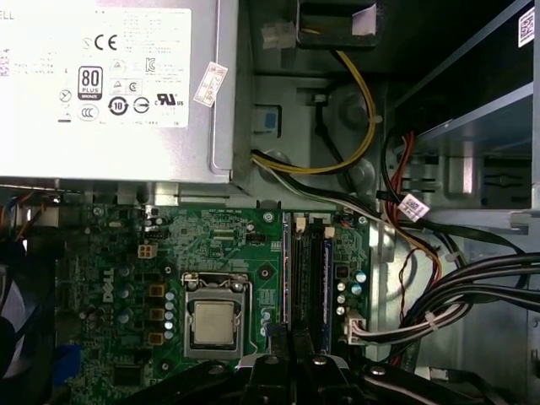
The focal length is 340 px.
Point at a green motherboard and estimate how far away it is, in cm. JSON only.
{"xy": [171, 288], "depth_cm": 25.7}
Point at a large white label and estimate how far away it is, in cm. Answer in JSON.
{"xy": [83, 63], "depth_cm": 11.7}
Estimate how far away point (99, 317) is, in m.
0.257
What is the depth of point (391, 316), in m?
0.266
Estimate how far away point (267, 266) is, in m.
0.257
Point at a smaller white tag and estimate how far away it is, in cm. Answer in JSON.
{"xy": [411, 206], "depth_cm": 18.0}
